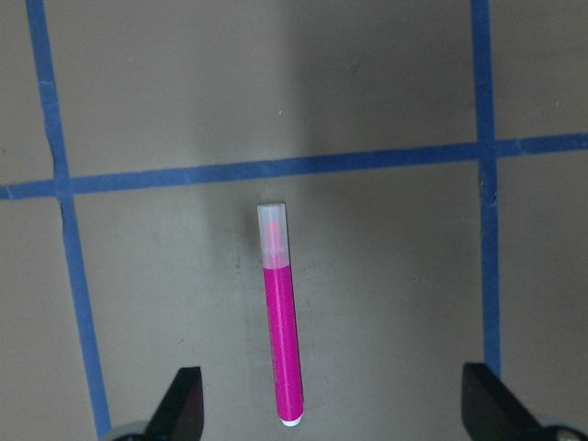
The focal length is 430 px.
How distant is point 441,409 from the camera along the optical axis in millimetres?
264

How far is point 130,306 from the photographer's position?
0.25m

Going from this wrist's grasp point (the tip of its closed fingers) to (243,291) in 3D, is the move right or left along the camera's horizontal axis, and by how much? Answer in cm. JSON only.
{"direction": "left", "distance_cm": 4.4}

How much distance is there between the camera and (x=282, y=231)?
0.788 feet

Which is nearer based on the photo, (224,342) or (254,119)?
(254,119)

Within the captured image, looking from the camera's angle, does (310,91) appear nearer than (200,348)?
Yes

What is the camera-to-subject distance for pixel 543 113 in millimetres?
235

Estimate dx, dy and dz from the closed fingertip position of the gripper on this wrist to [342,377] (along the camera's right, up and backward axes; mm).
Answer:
(16, -37, -100)

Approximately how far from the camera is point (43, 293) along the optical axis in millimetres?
252

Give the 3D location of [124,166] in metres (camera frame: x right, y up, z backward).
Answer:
(-0.097, 0.031, -0.240)

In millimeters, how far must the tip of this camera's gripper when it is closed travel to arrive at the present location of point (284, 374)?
96

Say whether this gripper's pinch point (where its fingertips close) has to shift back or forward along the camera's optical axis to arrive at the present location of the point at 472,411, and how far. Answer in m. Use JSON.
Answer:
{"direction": "back", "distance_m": 0.024}

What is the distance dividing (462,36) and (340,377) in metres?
0.21

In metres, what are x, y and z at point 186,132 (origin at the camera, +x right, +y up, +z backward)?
(-0.062, 0.050, -0.237)

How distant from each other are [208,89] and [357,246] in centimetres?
12.2

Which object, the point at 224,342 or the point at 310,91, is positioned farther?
the point at 224,342

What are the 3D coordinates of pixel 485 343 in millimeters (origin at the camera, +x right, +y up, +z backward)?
(114, -73, -256)

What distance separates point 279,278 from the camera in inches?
9.50

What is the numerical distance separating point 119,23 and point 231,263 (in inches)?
5.66

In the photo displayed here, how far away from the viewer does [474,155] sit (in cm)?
23.8

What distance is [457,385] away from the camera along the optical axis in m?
0.26

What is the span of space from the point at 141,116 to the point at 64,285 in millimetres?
110

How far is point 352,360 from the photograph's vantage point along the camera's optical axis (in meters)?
0.26

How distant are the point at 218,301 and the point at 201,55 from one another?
0.459ft

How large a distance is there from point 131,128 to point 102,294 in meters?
0.10
